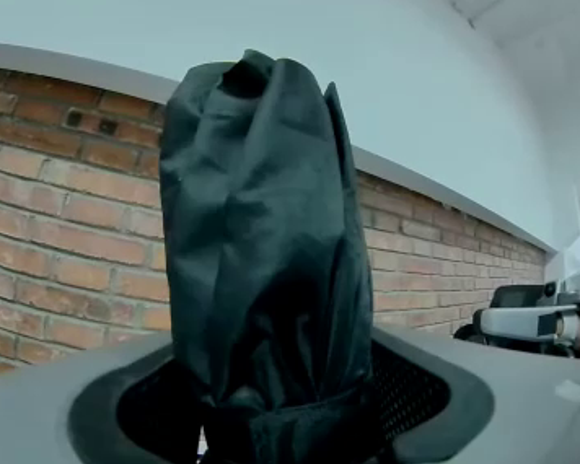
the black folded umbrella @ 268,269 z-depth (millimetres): 68
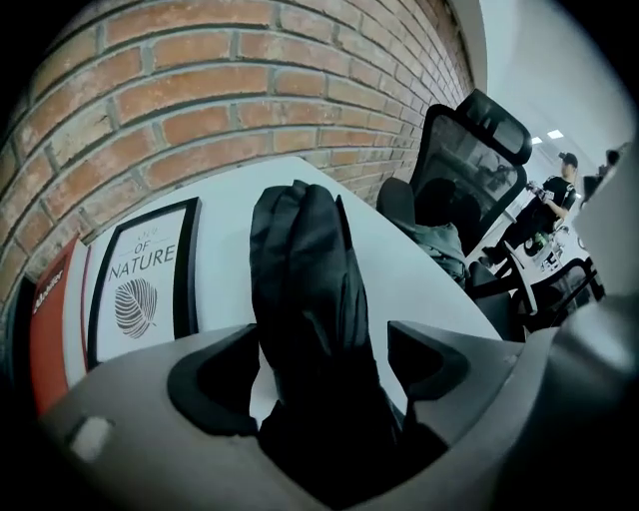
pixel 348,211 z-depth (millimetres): 212
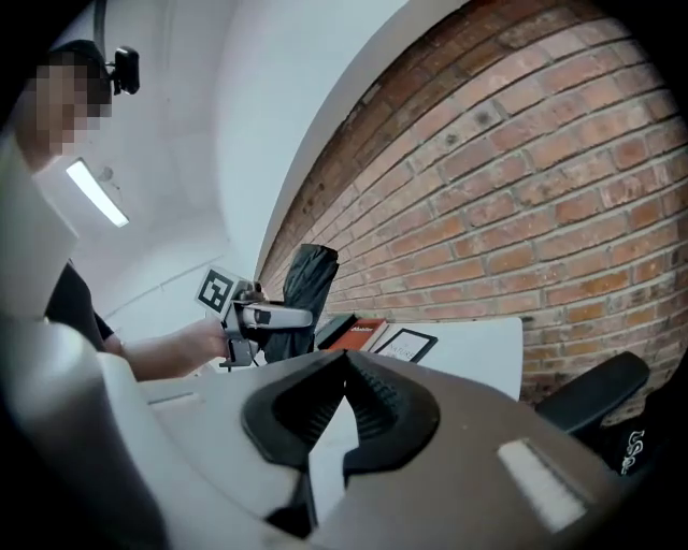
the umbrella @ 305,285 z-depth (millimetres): 239
